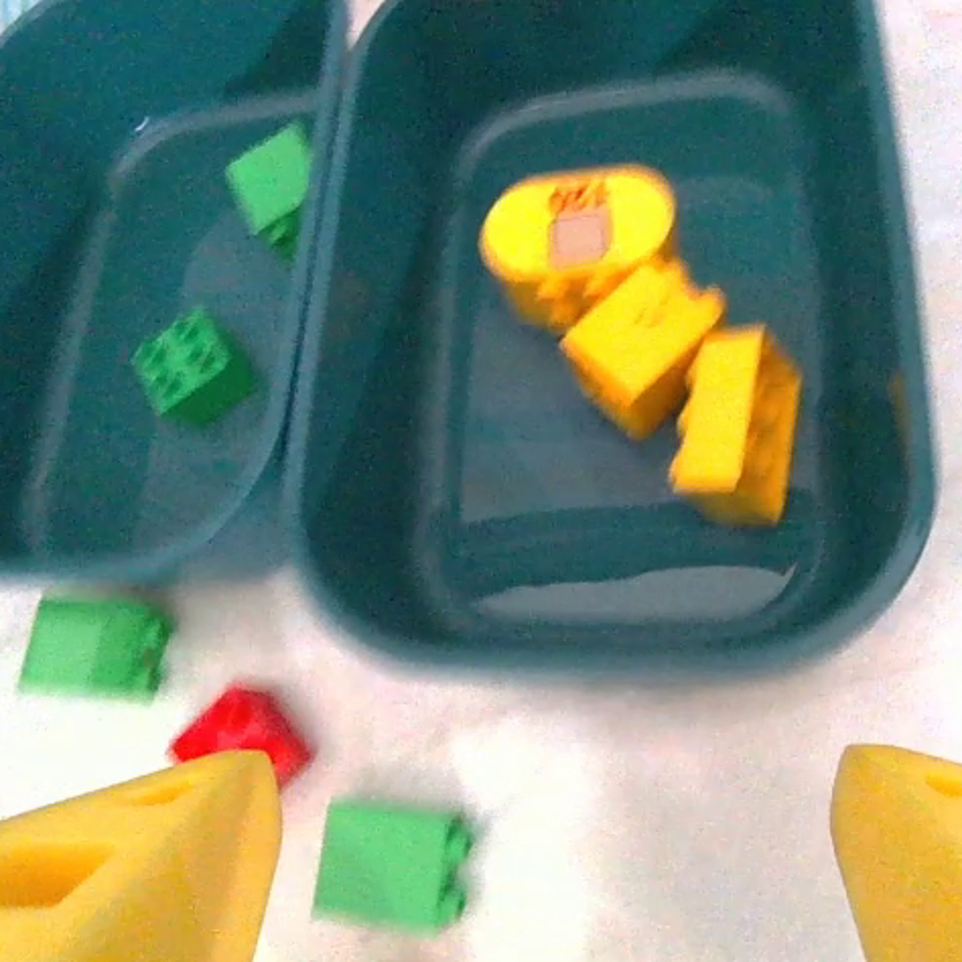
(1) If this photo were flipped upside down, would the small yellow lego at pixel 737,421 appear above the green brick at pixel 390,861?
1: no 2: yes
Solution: 1
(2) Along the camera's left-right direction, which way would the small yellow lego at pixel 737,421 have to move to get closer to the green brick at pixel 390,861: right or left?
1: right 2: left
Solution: 2
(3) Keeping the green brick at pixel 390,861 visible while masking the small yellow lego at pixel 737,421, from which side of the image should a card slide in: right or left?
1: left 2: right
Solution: 2
